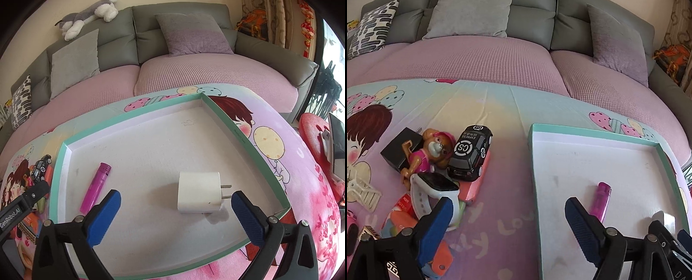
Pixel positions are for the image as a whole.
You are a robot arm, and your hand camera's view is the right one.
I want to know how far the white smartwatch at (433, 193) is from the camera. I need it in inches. 4.2in
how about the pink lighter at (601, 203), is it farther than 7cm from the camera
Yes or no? yes
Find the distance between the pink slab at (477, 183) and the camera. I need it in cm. 15.3cm
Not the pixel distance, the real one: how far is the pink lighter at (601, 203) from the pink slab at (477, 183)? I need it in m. 0.142m
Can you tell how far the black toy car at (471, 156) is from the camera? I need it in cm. 13.8cm
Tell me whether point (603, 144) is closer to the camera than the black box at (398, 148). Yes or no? no
